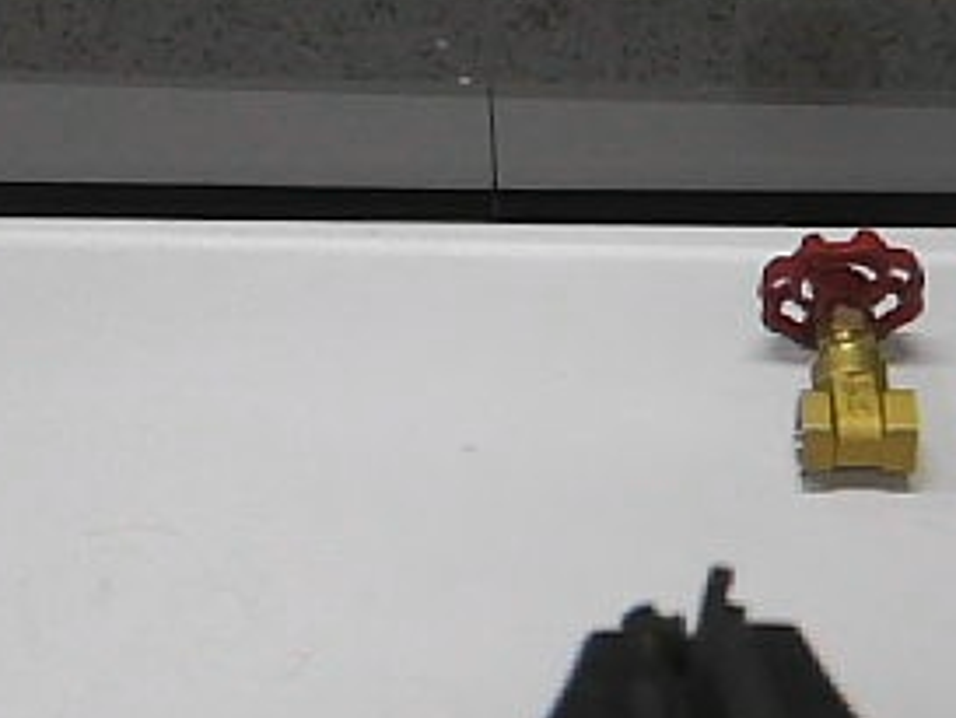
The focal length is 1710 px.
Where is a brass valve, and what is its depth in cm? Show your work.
Location: (831, 299)
Endpoints: (842, 243), (842, 471)
Apparent size = 471 - 243 = 228 px
Real size ~ 7.1 cm
Distance = focal length * real size / apparent size = 1710 * 7.1 / 228 = 53.2 cm
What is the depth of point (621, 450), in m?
0.51
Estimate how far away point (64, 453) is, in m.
0.51
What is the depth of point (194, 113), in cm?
57.5
